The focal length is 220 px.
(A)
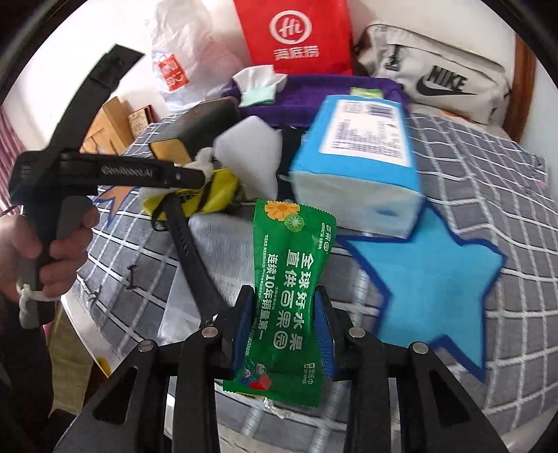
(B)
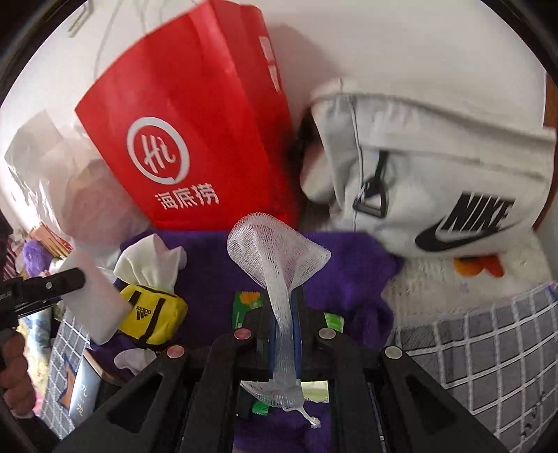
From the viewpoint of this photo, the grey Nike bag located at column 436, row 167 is 13.7 cm away.
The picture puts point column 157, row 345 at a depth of 17.3 cm.
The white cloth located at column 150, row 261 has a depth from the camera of 22.9 cm.
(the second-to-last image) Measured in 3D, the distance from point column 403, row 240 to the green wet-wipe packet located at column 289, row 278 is 10.1 cm.
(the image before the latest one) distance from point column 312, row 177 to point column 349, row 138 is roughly 5.0 cm
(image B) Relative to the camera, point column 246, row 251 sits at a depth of 11.9 cm.
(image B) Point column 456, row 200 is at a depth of 14.1 cm.
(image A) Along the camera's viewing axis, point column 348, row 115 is 17.2 cm out.
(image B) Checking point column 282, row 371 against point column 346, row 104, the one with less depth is point column 282, row 371.
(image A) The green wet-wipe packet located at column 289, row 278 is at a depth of 11.5 cm.
